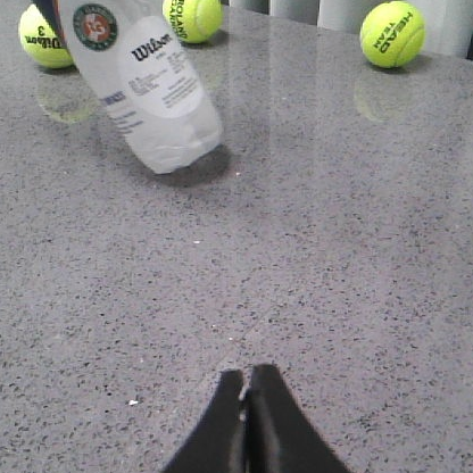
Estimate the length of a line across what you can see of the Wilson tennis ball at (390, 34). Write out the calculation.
Physical size: about 6.6 cm
Edge pixels: (359, 34), (424, 34)
Apparent size = 424 - 359 = 65 px
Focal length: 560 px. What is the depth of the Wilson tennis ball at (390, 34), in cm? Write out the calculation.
Depth = focal length * physical size / apparent size = 560 * 6.6 / 65 = 56.9 cm
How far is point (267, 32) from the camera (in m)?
0.698
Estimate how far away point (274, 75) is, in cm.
60.2
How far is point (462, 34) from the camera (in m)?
0.632
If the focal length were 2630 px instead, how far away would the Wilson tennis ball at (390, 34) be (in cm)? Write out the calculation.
Depth = focal length * physical size / apparent size = 2630 * 6.6 / 65 = 267.0 cm
